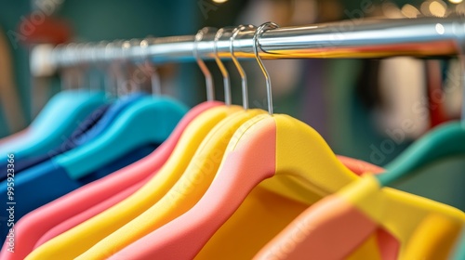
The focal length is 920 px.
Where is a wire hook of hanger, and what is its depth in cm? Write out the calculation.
Position in the image: (260, 62)
Endpoints: (261, 24), (271, 114)
Size in pixels = √((271 − 261)² + (114 − 24)²) = 91 px
Actual size ≈ 8.7 cm
Depth = focal length × actual size ÷ size in pixels = 920 × 8.7 ÷ 91 = 88.0 cm
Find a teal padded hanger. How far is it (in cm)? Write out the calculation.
Position in the image: (125, 135)
Endpoints: (64, 168), (181, 104)
Size in pixels = √((181 − 64)² + (168 − 104)²) = 133 px
Actual size ≈ 15.6 cm
Depth = focal length × actual size ÷ size in pixels = 920 × 15.6 ÷ 133 = 107.9 cm
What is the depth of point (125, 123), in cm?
107.5
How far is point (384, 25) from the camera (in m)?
0.729
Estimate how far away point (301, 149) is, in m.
0.821
